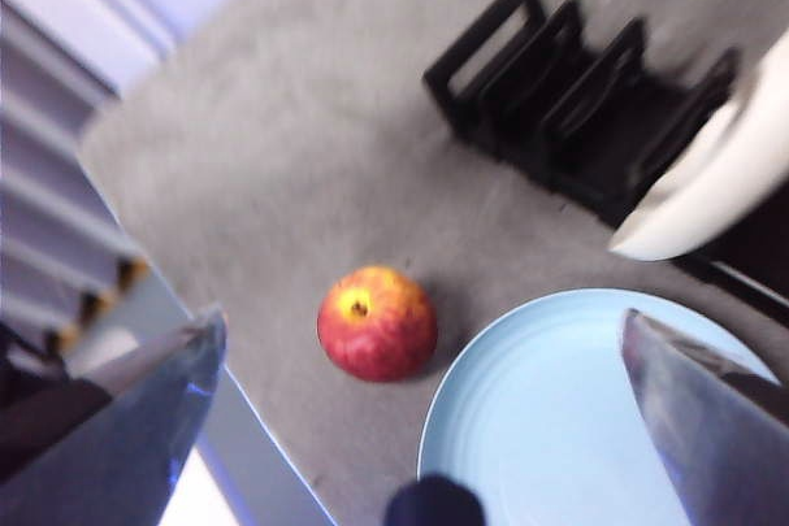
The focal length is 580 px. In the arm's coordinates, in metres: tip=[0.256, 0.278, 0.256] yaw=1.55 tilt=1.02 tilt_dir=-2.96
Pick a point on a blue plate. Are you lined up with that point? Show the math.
Blue plate: pixel (536, 422)
Spot straight below the gripper: (561, 503)
Gap right in the image ≈ -0.009 m
Gap up in the image ≈ 0.043 m
Image right, in the arm's axes = (cos(yaw), sin(yaw)) = (cos(1.55), sin(1.55)) = (0.021, 1.000)
Image up, in the arm's axes = (-sin(yaw), cos(yaw)) = (-1.000, 0.021)
Move = gap right × image right + gap up × image up = -0.009 × (0.021, 1.000) + 0.043 × (-1.000, 0.021) = (-0.043, -0.008) m
New position = tip + move = (0.256, 0.278) + (-0.043, -0.008) = (0.213, 0.270) m
Distance to move = √((-0.043)² + (-0.008)²) = 0.044 m
Lined up (within 0.02 m)? 0.044 ≥ 0.02, so no
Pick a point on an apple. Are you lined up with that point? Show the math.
Apple: pixel (377, 317)
Spot straight below the gripper: (561, 503)
Gap right in the image ≈ -0.092 m
Gap up in the image ≈ 0.099 m
Image right, in the arm's axes = (cos(yaw), sin(yaw)) = (cos(1.55), sin(1.55)) = (0.021, 1.000)
Image up, in the arm's axes = (-sin(yaw), cos(yaw)) = (-1.000, 0.021)
Move = gap right × image right + gap up × image up = -0.092 × (0.021, 1.000) + 0.099 × (-1.000, 0.021) = (-0.101, -0.090) m
New position = tip + move = (0.256, 0.278) + (-0.101, -0.090) = (0.155, 0.188) m
Distance to move = √((-0.101)² + (-0.090)²) = 0.135 m
Lined up (within 0.02 m)? 0.135 ≥ 0.02, so no
